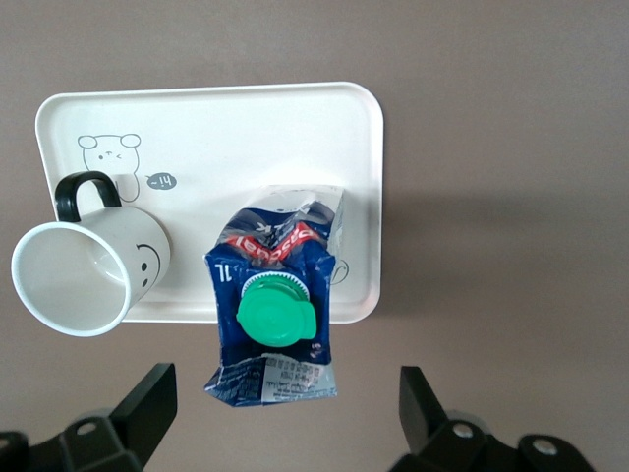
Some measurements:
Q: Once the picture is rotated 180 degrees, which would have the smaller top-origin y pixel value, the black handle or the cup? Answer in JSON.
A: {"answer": "the cup"}
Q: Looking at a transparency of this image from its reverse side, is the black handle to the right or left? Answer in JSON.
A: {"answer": "right"}
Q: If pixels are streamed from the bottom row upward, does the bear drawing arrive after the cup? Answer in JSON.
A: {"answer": "yes"}
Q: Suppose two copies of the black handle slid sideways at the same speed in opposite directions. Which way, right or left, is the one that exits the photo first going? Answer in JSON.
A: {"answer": "left"}
